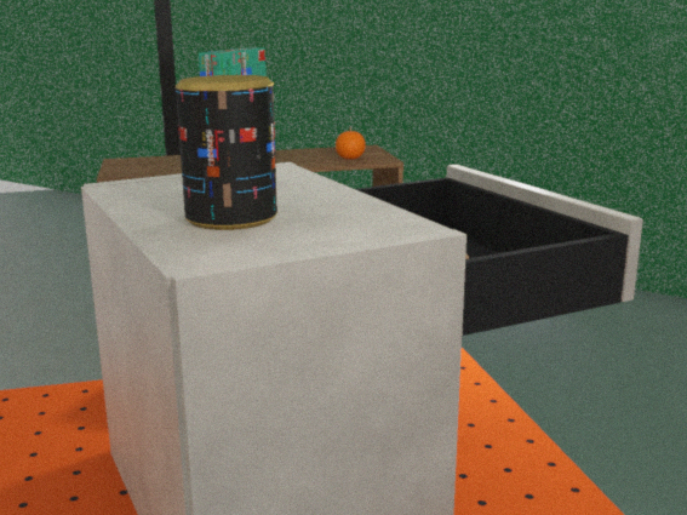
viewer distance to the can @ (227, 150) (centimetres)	60.6
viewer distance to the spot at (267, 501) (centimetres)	59.2
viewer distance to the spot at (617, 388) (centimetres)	246.2
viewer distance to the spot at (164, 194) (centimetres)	74.8
